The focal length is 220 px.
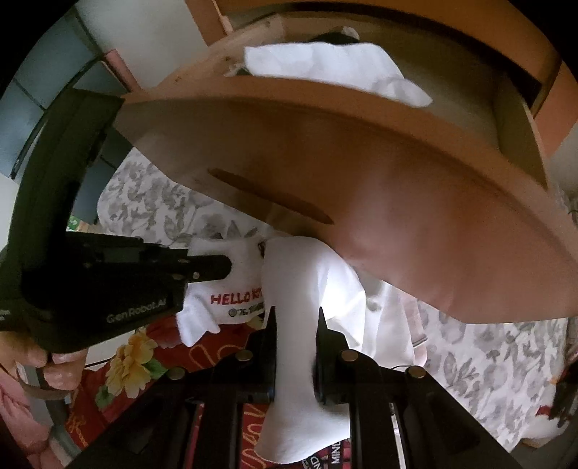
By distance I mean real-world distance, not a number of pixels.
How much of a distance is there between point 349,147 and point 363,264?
0.367ft

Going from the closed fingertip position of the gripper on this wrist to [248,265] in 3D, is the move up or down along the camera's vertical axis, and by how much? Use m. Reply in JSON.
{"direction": "up", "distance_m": 0.028}

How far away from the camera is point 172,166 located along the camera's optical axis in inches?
7.39

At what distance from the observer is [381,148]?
0.178 ft

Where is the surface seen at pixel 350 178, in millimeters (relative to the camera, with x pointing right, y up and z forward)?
(21, 28, 77)

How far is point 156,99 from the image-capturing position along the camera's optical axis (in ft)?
0.261

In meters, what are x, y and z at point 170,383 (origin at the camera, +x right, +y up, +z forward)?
(-0.042, -0.044, 0.057)

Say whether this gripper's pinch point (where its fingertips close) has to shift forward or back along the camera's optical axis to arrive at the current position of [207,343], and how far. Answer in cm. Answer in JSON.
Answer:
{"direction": "forward", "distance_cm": 5.0}

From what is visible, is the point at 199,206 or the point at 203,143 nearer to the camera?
the point at 203,143

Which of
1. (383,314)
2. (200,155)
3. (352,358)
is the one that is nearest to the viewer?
(352,358)

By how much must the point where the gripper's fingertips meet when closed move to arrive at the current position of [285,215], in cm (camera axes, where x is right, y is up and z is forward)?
(-0.6, 6.4, 2.6)

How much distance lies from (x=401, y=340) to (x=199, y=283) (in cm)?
22.7

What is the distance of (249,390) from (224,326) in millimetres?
150

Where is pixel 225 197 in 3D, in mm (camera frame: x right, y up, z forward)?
(-63, 53, 195)

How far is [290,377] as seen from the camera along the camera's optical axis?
76 millimetres

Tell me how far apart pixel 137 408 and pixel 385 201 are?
0.371ft

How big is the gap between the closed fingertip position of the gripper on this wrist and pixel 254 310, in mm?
56

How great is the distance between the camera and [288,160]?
8.7 cm

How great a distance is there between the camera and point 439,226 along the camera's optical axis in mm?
69

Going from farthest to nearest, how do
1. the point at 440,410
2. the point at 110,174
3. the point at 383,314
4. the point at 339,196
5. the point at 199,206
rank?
the point at 110,174
the point at 199,206
the point at 383,314
the point at 339,196
the point at 440,410

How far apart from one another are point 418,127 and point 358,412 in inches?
3.08

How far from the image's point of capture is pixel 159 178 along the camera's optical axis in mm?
427

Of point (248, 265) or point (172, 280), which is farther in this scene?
point (248, 265)

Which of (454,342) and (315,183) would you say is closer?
(315,183)

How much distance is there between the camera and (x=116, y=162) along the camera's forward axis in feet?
3.373

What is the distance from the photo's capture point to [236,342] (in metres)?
0.190

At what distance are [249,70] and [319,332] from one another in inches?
7.37
